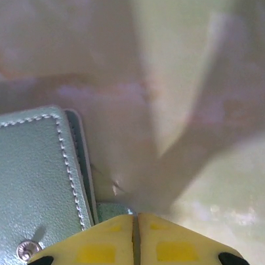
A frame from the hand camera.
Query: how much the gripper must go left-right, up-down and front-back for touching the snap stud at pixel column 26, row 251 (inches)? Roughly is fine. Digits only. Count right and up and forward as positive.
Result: -2, -1, +0
